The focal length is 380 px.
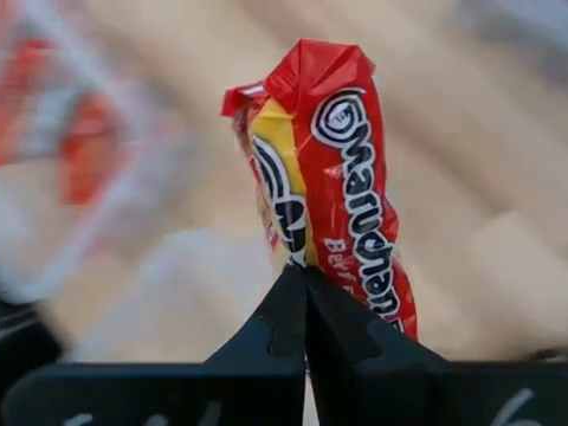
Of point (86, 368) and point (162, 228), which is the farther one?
point (162, 228)

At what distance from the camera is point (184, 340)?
42.1 cm

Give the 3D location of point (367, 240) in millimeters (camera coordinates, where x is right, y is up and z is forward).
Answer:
(23, -8, 107)

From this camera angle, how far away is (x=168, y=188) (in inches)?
16.05

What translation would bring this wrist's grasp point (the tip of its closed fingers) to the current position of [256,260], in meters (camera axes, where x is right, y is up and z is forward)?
(-0.035, -0.028, 0.274)

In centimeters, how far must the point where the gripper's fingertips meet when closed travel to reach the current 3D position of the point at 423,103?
26.3

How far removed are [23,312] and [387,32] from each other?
519 mm

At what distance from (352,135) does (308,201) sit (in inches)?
0.79

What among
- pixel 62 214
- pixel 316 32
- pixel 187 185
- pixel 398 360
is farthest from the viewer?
pixel 62 214

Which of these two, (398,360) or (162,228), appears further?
(162,228)

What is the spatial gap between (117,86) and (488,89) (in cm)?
36.2

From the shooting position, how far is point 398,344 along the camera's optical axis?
2.51 inches

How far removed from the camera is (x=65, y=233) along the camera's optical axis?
462 millimetres

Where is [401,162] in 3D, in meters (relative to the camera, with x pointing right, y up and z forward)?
(0.100, 0.043, 0.332)

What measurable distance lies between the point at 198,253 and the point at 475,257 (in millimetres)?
262

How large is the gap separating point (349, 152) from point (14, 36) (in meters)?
0.535

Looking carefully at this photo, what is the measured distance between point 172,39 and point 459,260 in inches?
13.58

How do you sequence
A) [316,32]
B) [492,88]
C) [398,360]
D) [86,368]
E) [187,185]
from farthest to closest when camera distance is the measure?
[187,185]
[316,32]
[492,88]
[398,360]
[86,368]

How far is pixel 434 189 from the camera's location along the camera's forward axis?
0.326 metres

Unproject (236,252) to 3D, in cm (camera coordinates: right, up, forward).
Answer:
(-4.9, -4.0, 39.0)

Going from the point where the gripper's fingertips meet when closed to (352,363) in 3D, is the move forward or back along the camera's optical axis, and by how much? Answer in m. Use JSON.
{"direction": "back", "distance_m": 0.048}

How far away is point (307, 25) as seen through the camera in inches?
13.60

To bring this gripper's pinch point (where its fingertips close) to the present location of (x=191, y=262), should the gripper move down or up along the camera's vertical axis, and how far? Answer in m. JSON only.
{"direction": "down", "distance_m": 0.033}

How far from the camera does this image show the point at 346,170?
0.327 ft

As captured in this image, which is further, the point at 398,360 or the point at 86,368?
the point at 398,360

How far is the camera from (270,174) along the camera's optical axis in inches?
3.94

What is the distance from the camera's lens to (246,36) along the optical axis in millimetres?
363
